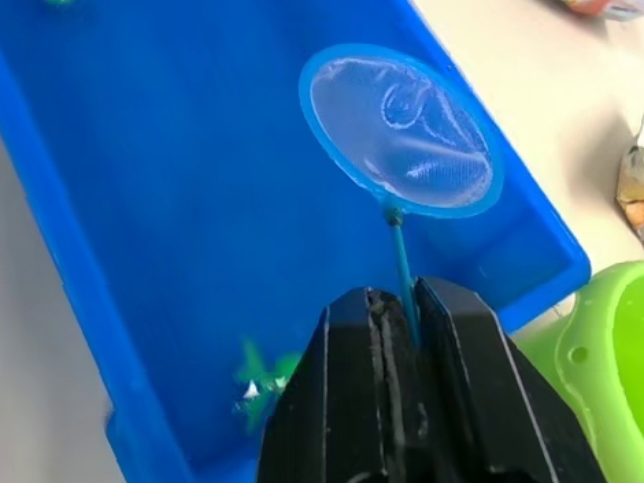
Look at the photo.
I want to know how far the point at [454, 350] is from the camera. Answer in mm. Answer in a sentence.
The point at [454, 350] lies at roughly 66 millimetres from the camera.

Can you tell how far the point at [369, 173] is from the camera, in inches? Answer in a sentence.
The distance from the camera to the point at [369, 173] is 6.7 inches.

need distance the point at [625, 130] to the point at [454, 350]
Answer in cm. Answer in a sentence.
The vector from the point at [625, 130] to the point at [454, 350] has a length of 44.6 centimetres.

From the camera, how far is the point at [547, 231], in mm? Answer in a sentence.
The point at [547, 231] has a depth from the camera of 223 millimetres.

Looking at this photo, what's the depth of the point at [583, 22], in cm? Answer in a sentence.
From the lens, the point at [583, 22] is about 48.7 centimetres away.

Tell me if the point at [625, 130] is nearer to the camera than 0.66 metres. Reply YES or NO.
YES

